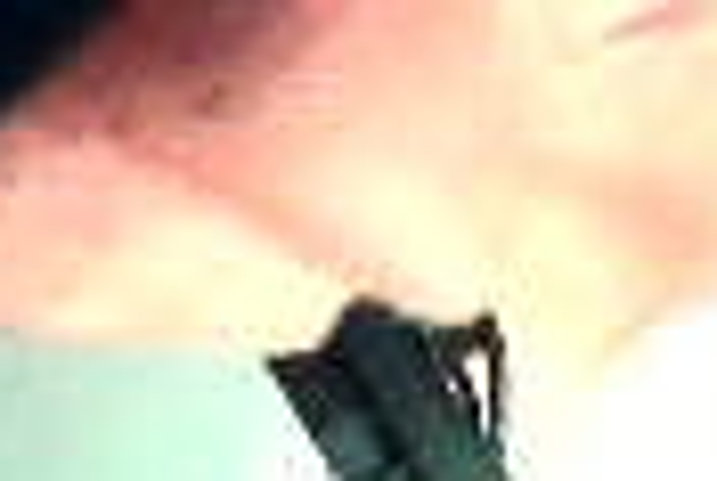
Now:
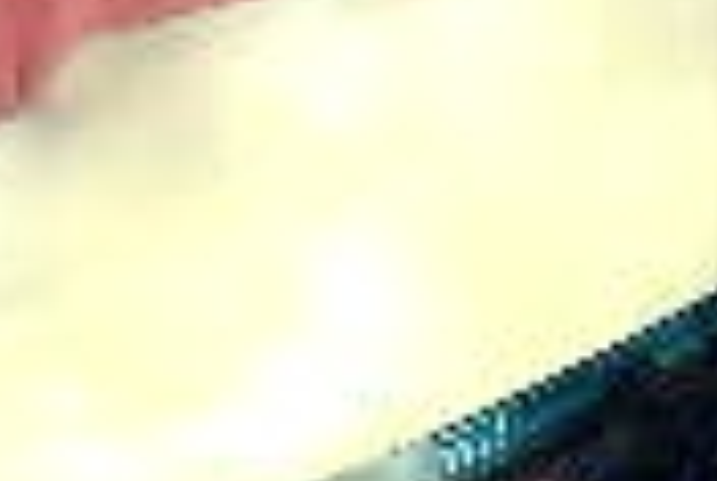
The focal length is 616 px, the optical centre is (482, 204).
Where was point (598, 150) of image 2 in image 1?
[688, 463]
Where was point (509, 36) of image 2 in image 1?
[605, 409]
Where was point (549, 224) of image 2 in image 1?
out of view
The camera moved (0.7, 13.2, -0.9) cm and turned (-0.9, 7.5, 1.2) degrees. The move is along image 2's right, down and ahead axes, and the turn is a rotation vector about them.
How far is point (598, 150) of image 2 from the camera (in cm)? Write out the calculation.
Same point in image 1: (688, 463)
Lens distortion: too large to triangulate
Depth: about 27.1 cm
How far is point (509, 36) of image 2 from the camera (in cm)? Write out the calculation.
Same point in image 1: (605, 409)
Lens distortion: too large to triangulate
Depth: about 22.6 cm
